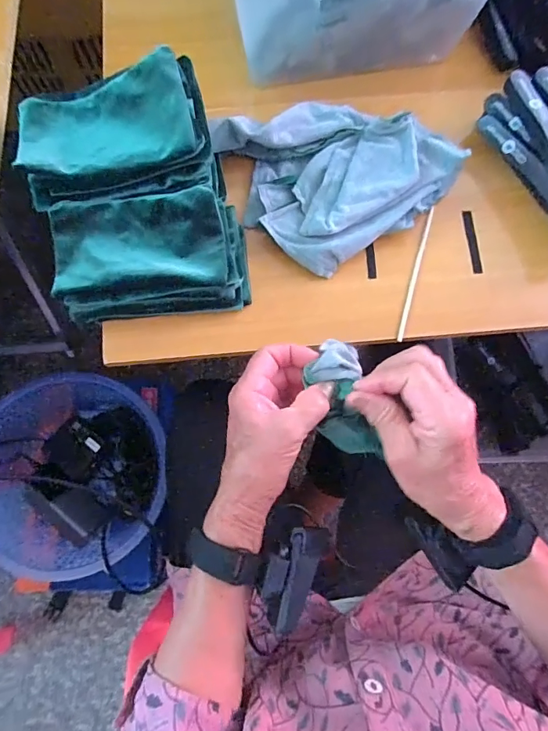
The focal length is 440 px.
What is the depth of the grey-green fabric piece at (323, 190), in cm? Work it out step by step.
Opposite edges: (213, 149), (469, 149)
Actual size ≈ 27.5 cm
Size in pixels = 469 - 213 = 256 px
Distance = focal length × actual size / size in pixels = 440 × 27.5 / 256 = 47.3 cm
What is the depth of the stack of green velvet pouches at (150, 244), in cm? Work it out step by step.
Opposite edges: (55, 265), (245, 244)
Actual size ≈ 18.7 cm
Size in pixels = √((245 - 55)² + (265 - 244)²) = 191 px
Distance = focal length × actual size / size in pixels = 440 × 18.7 / 191 = 43.1 cm
